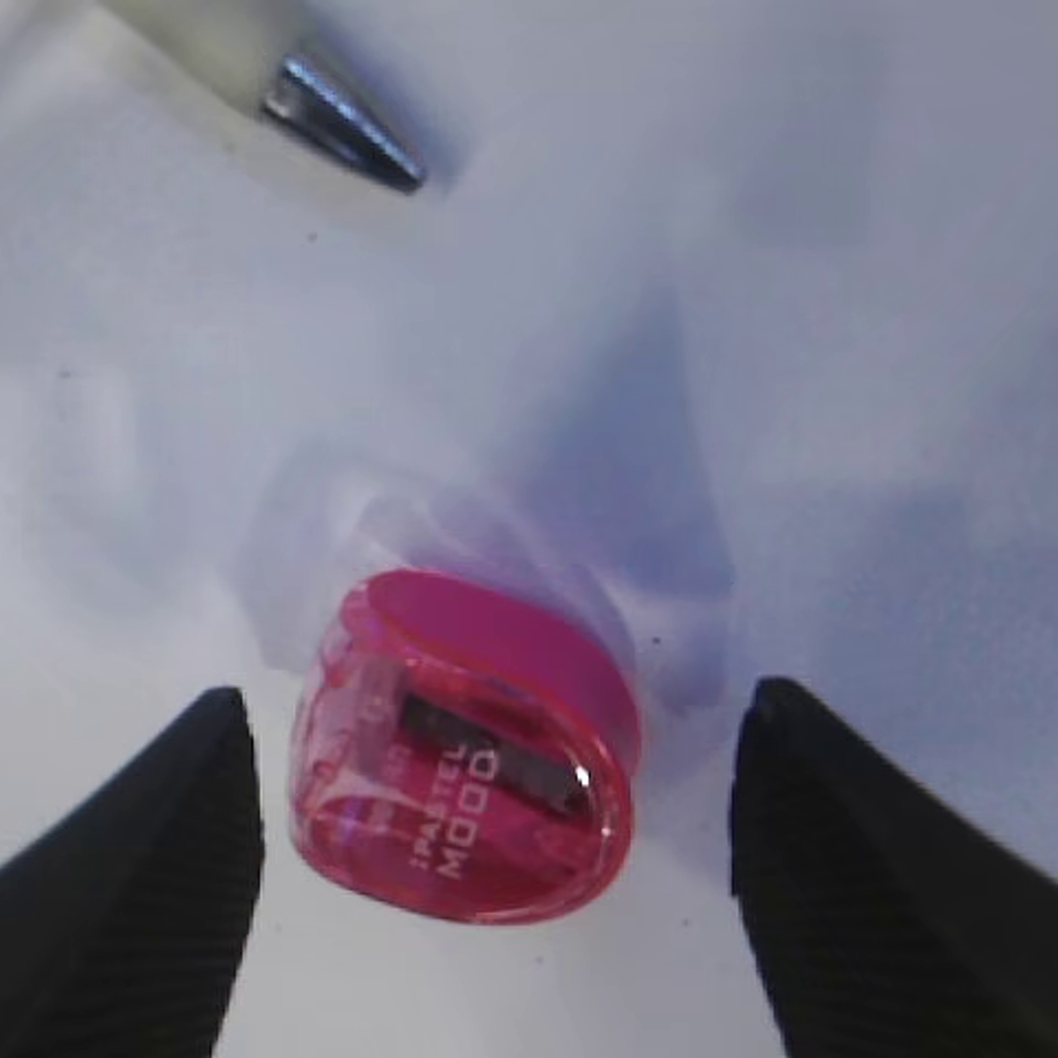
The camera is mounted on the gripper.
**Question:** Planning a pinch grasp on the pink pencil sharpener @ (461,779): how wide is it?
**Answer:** 4.0 cm

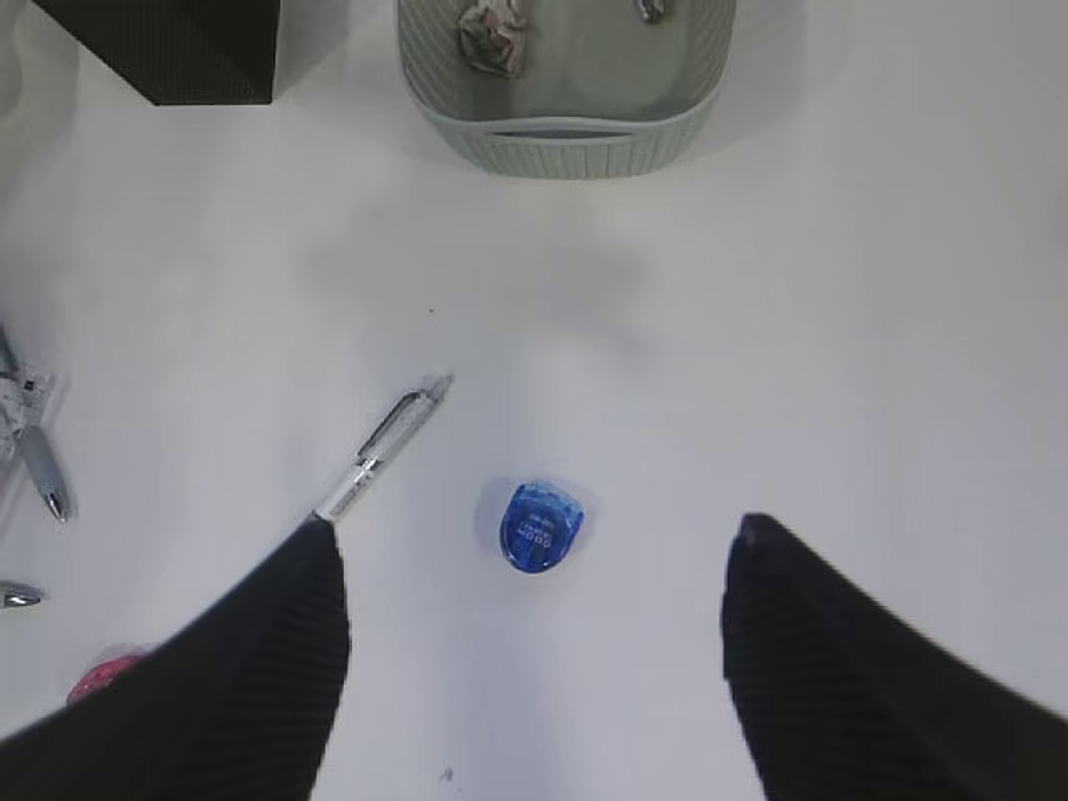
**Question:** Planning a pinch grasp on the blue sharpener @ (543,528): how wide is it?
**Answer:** 3.7 cm

